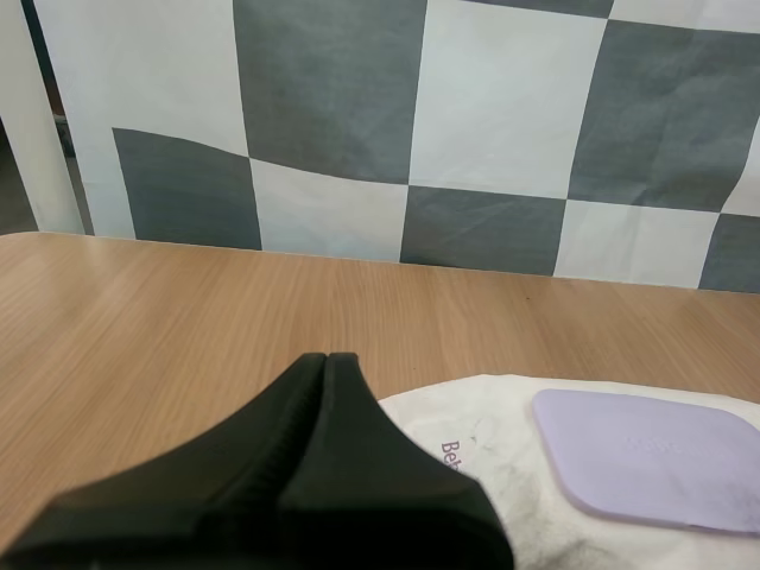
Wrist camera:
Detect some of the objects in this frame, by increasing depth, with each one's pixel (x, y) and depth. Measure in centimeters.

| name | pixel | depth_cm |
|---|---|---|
| purple plastic lid | [653, 461] | 18.3 |
| white cloth | [483, 425] | 21.5 |
| checkered curtain | [593, 139] | 42.6 |

